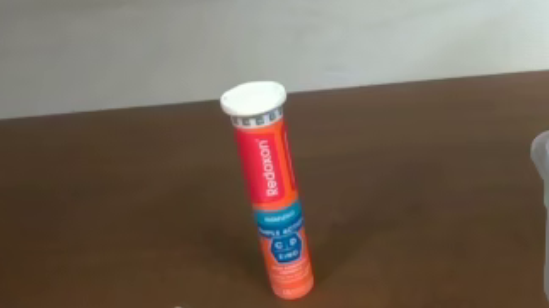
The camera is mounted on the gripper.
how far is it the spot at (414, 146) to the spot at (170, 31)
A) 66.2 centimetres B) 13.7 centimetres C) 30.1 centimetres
C) 30.1 centimetres
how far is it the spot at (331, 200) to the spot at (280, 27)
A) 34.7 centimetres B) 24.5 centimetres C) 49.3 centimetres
B) 24.5 centimetres
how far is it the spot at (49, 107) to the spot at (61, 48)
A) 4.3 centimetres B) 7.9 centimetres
B) 7.9 centimetres
